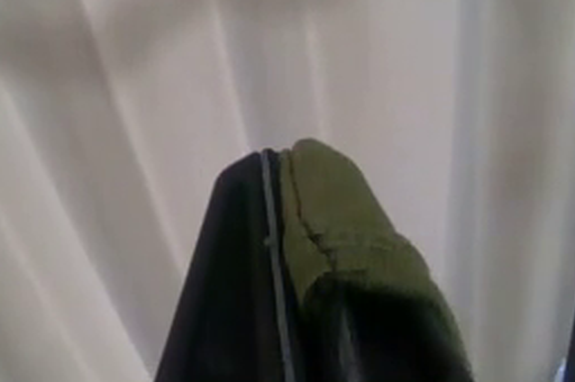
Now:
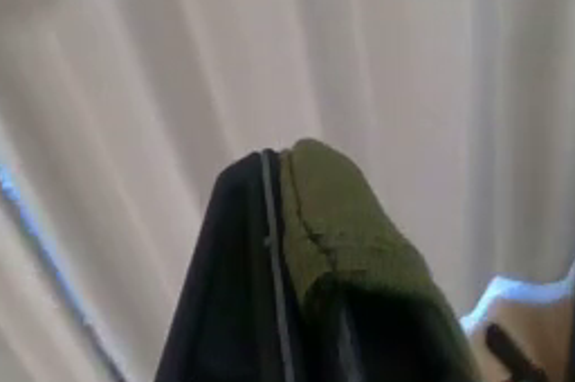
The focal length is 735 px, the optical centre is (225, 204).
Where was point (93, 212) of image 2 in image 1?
[17, 341]
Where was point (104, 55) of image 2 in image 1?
[26, 182]
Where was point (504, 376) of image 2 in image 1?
out of view
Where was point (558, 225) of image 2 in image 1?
[533, 346]
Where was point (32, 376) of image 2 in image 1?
out of view
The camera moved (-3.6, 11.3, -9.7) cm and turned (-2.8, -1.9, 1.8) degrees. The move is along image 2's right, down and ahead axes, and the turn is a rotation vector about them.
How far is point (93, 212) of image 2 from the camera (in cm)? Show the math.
In image 1: (17, 341)
Lens distortion: small
Corrected for the turn = (17, 341) rotated by (2.8, 1.9, -1.8) degrees = (48, 309)
Disparity in y = 309 - 212 = 97 px
Pixels from centre = 309 - 204 = 105 px
Depth = (focal length × move down - pixels from centre × move ahead) / disparity = (735 × 11.3 - 105 × (-9.7)) / 97 = (8305.5 - (-1018.5)) / 97 = 9324 / 97 = 96.1 cm
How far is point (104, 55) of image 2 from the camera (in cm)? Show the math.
In image 1: (26, 182)
Lens distortion: small
Corrected for the turn = (26, 182) rotated by (2.8, 1.9, -1.8) degrees = (50, 152)
Disparity in y = 152 - 55 = 97 px
Pixels from centre = 152 - 204 = -52 px
Depth = (focal length × move down - pixels from centre × move ahead) / disparity = (735 × 11.3 - (-52) × (-9.7)) / 97 = (8305.5 - 504.4) / 97 = 7801.1 / 97 = 80.4 cm
